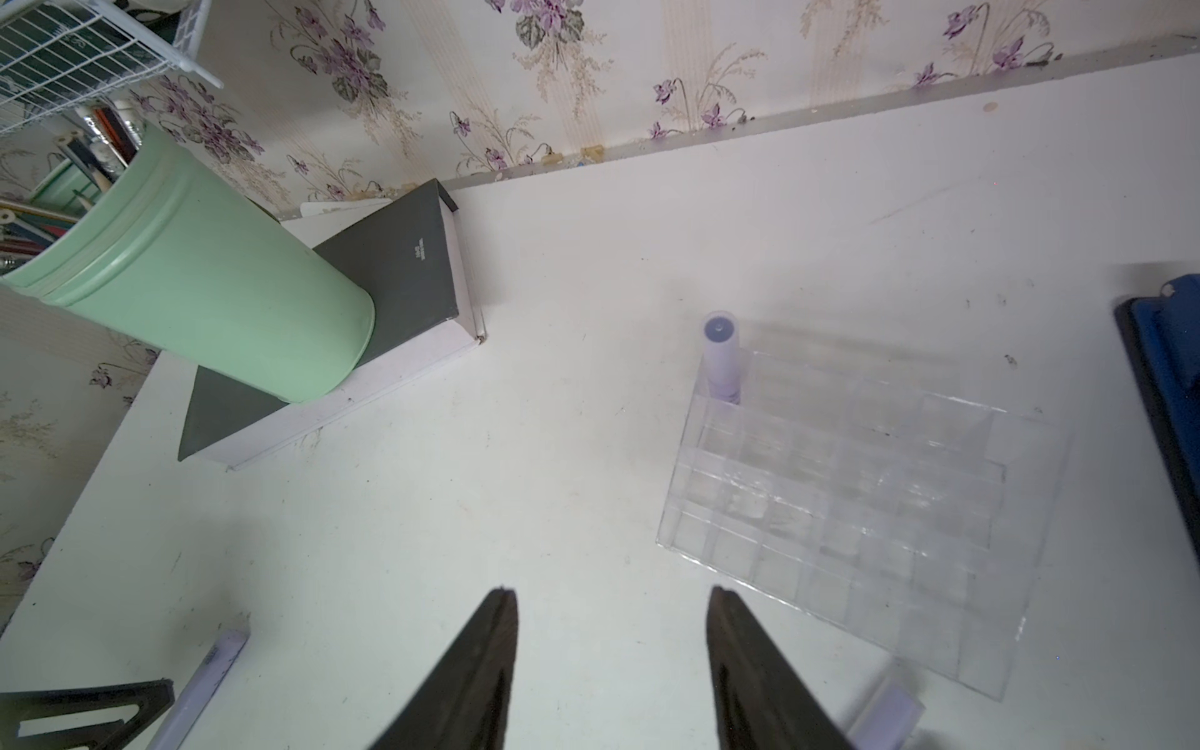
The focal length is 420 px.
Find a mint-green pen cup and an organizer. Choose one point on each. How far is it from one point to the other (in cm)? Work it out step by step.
Mint-green pen cup: pixel (177, 264), depth ~ 23.1 cm
Organizer: pixel (864, 495), depth ~ 23.6 cm
Difference across the image ~ 40.0 cm
Depth difference = 23.6 - 23.1 = 0.5 cm
Straight-line distance = sqrt(difference across the image**2 + depth difference**2) = sqrt(40.0**2 + 0.5**2) = 40.0 cm
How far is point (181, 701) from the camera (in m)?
0.290
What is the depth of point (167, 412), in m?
0.452
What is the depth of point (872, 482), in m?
0.237
